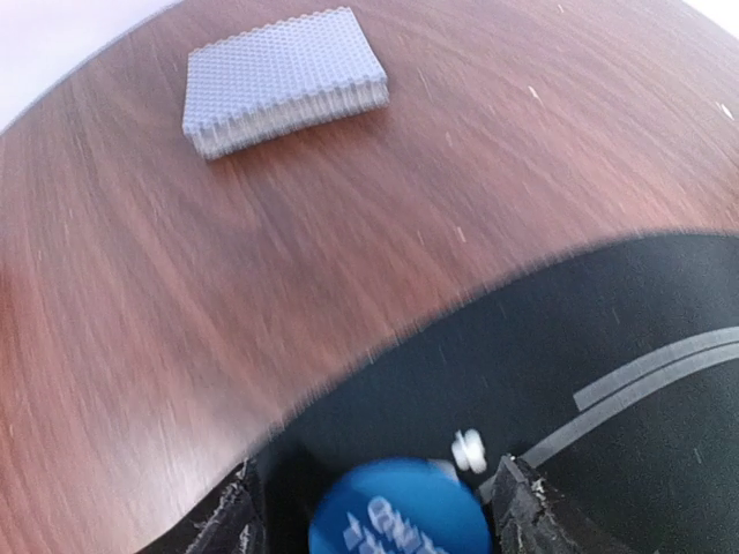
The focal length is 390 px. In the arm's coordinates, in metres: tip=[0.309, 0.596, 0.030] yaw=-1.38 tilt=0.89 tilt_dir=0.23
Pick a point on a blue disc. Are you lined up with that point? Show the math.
Blue disc: at (398, 507)
Spot straight below the gripper: (382, 483)
Offset right in the picture ≈ 0.004 m
Offset up in the picture ≈ -0.007 m
Picture right, in the arm's axes = (cos(yaw), sin(yaw)) = (cos(-1.38), sin(-1.38)) = (0.190, -0.982)
Picture up, in the arm's axes = (-sin(yaw), cos(yaw)) = (0.982, 0.190)
Move = offset right * picture right + offset up * picture up = 0.004 * (0.190, -0.982) + (-0.007) * (0.982, 0.190) = (-0.006, -0.005) m
Target = tip + move = (0.309, 0.596) + (-0.006, -0.005) = (0.303, 0.591) m
Length of the move = sqrt((-0.006)^2 + (-0.005)^2) = 0.008 m
Lined up (within 0.02 m)? 0.008 < 0.02, so yes
